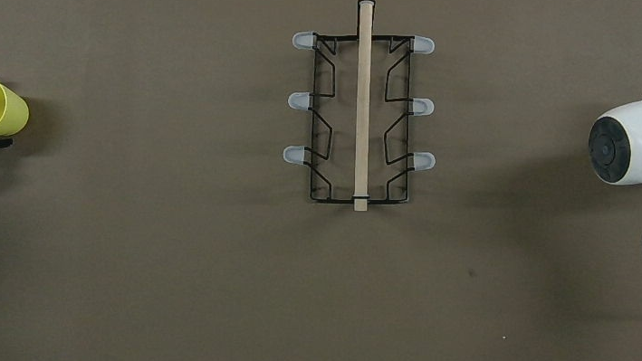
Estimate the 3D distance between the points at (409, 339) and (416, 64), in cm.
37.1
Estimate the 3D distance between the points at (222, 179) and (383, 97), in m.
0.25
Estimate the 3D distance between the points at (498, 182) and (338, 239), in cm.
23.2
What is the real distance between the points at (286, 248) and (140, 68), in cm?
32.4
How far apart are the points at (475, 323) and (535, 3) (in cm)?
44.9
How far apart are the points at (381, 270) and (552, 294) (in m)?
0.23
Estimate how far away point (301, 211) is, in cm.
84.4
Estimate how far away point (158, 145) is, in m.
0.85
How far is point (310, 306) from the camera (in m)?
0.83
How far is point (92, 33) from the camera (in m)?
0.87
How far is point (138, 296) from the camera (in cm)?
83.3
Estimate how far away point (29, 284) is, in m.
0.82
